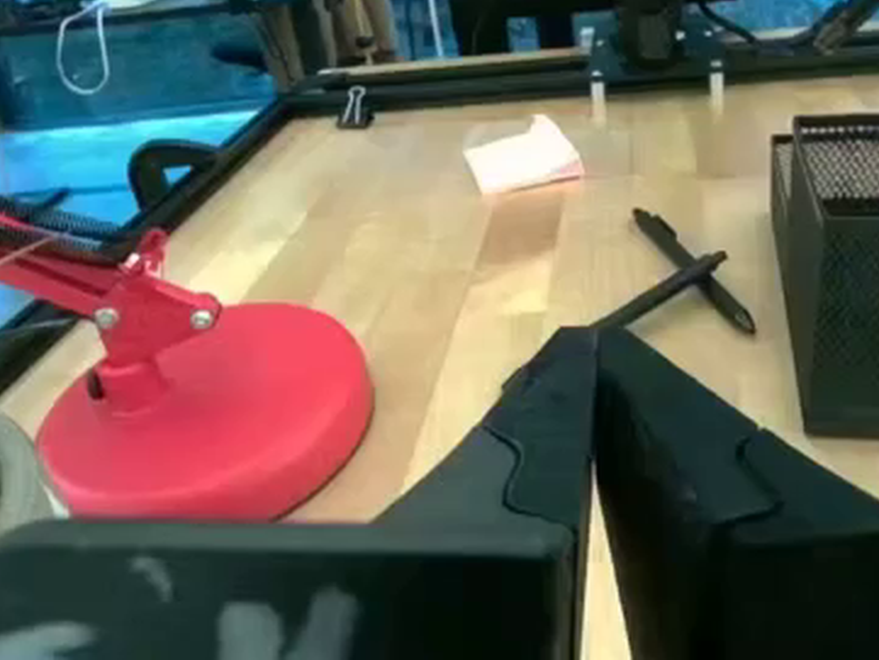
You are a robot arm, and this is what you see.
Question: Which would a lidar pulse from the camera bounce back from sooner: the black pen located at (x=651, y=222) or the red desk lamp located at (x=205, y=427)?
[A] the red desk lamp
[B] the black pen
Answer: A

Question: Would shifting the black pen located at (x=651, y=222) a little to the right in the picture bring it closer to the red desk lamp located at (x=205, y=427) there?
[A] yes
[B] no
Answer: B

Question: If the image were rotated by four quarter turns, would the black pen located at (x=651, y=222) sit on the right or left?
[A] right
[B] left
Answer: A

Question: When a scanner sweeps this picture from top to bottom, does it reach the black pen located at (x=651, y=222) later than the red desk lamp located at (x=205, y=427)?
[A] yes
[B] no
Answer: B

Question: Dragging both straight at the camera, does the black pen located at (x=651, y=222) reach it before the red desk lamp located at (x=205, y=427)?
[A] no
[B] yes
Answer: A

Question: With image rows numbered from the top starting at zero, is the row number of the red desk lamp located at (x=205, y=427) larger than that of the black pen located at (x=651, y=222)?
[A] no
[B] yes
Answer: B

